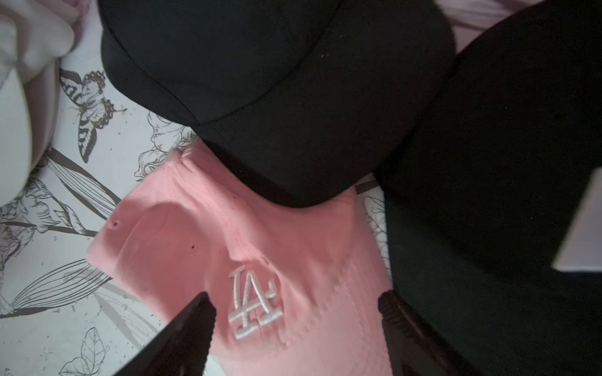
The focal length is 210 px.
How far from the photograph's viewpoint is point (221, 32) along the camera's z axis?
12.2 centimetres

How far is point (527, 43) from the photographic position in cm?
9.9

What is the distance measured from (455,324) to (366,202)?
0.081 meters

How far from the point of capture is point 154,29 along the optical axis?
0.119 meters

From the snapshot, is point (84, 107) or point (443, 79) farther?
point (84, 107)

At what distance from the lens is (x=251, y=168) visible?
14.9 centimetres

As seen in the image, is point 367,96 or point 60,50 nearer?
point 367,96

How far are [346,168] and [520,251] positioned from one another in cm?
8.6

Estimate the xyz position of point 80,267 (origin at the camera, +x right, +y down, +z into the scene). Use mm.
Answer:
(-212, 76, 207)

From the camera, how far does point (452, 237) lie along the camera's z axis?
0.110 metres

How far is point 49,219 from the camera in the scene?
217 mm

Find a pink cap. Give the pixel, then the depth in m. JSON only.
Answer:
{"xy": [195, 234], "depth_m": 0.147}

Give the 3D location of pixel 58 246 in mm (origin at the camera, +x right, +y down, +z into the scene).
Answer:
(-241, 59, 214)

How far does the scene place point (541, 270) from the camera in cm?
9.7

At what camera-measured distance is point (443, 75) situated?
0.396ft

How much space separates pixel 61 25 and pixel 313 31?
0.236 meters

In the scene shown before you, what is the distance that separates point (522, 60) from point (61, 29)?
343mm

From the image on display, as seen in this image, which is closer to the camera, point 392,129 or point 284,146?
point 392,129
